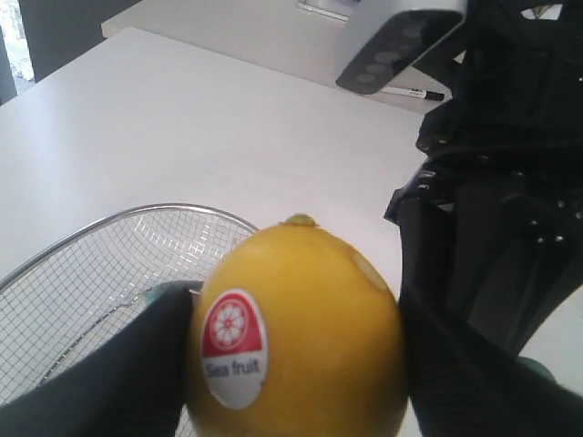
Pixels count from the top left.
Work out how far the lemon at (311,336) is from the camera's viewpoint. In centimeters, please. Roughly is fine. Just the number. 9
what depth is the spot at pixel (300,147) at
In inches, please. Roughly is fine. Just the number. 25
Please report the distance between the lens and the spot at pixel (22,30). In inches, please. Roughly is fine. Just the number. 48
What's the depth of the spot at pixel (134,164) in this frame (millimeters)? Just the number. 548
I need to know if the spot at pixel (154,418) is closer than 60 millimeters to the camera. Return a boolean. False
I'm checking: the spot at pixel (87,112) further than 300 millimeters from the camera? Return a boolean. True
